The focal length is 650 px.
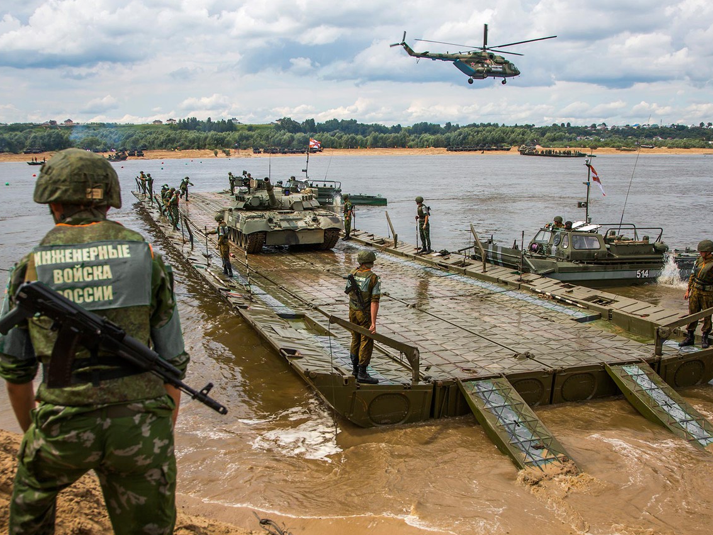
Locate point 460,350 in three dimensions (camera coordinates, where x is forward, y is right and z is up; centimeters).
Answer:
(912, 147, -118)

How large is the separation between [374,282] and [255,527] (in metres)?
2.94

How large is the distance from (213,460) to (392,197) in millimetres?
44704

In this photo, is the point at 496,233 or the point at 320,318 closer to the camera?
the point at 320,318

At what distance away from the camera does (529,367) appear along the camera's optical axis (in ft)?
27.5

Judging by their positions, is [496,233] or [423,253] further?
[496,233]

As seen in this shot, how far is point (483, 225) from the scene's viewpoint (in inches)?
1360

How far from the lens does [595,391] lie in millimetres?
8590

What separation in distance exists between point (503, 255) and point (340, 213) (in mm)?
19215

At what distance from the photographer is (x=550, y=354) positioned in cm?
894

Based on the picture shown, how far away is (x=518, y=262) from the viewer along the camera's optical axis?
1641 centimetres

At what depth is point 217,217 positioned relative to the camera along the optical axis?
1581cm

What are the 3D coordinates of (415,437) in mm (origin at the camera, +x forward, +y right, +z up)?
(7532, 681, -1973)

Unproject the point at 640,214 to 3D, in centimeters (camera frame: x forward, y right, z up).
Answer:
(3859, 1697, 314)

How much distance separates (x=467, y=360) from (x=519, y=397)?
42.7 inches

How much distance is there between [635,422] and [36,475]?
7.45 metres

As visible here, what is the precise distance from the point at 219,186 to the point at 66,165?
5799cm

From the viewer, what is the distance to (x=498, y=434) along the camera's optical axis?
717 centimetres

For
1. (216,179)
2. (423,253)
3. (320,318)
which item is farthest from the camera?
(216,179)

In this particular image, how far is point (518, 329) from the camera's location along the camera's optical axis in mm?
10188

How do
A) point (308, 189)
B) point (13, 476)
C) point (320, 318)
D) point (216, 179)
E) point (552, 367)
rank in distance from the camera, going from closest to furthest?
point (13, 476)
point (552, 367)
point (320, 318)
point (308, 189)
point (216, 179)

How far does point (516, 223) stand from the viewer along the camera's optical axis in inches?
1375
